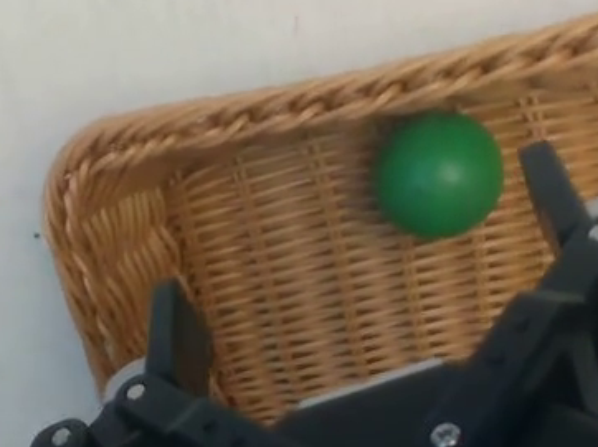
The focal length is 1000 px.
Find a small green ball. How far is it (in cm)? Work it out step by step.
Location: (438, 174)
Endpoints: (369, 175), (503, 175)
Size in the image = 503 - 369 = 134 px
Physical size: about 4.6 cm
Depth = focal length * physical size / size in the image = 1000 * 4.6 / 134 = 34.3 cm
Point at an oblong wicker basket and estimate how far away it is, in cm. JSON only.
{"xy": [243, 225], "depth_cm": 37.9}
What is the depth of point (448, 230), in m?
0.35
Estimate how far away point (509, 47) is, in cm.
29.4
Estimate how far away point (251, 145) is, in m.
0.36
